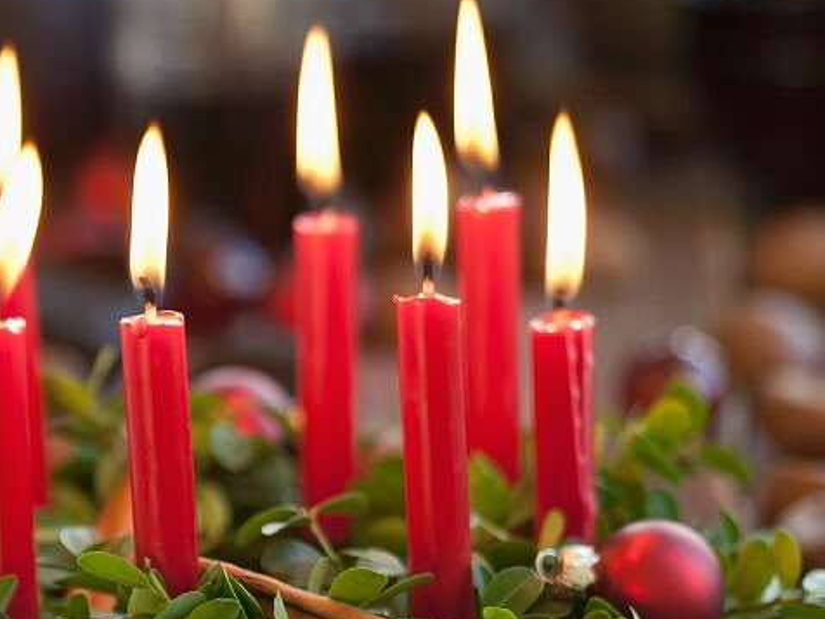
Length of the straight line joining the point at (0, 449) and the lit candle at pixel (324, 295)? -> I'd say 0.087 m.
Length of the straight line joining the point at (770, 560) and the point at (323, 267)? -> I'd say 0.109 m.
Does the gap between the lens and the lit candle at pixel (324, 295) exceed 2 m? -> no
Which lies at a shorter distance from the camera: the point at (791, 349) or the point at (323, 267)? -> The point at (323, 267) is closer to the camera.
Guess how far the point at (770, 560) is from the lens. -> Estimated at 0.727 m.
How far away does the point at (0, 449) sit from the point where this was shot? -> The point at (0, 449) sits about 0.696 m away.
